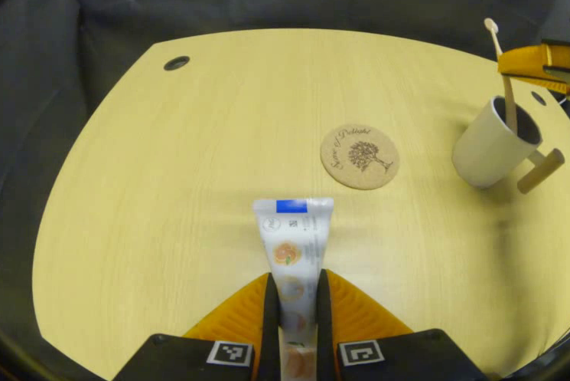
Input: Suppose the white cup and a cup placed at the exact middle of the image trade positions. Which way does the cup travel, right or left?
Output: Right
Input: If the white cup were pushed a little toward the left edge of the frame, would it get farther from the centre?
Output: No
